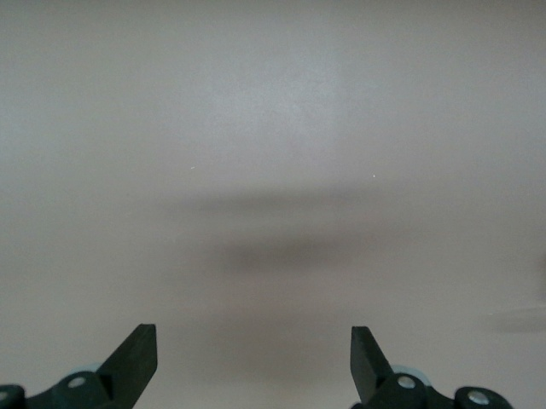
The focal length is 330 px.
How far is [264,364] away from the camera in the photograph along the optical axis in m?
0.57

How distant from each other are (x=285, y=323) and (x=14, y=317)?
0.46 m

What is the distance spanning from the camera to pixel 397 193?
0.51 metres

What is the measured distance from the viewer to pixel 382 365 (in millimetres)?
115

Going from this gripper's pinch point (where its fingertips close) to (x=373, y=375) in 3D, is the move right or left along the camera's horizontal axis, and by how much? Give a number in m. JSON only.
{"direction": "right", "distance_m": 0.044}

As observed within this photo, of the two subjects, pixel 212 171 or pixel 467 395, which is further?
pixel 212 171

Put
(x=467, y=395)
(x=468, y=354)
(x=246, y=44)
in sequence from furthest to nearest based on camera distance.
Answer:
(x=468, y=354), (x=246, y=44), (x=467, y=395)

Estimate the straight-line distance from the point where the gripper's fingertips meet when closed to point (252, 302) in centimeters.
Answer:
39.3

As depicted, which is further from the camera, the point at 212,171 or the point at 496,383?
the point at 496,383

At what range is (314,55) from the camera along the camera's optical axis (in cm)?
46.6

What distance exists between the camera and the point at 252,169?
1.644 feet

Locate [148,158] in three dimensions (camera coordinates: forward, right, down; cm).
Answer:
(49.9, -19.3, -7.6)

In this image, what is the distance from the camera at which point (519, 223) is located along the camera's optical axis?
1.682 ft

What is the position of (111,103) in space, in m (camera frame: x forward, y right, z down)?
(0.483, -0.242, -0.154)

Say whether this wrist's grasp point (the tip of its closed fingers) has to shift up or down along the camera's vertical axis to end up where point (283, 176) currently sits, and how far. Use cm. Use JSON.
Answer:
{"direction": "up", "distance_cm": 11.0}

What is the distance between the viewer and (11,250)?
532 mm

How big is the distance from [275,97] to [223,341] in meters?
0.41

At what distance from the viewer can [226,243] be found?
0.53 metres

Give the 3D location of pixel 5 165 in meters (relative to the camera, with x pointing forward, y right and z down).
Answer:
(0.504, -0.415, -0.065)

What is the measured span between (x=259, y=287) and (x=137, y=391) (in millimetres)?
414

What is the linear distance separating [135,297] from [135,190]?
0.594 ft

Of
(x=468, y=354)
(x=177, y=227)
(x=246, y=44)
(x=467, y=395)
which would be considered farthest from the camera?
(x=468, y=354)

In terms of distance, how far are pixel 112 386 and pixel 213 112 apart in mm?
423

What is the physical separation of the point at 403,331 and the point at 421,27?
0.47 meters

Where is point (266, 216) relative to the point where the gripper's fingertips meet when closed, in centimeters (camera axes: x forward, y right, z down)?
(35.1, -0.4, -5.0)

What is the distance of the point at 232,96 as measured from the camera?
479 millimetres
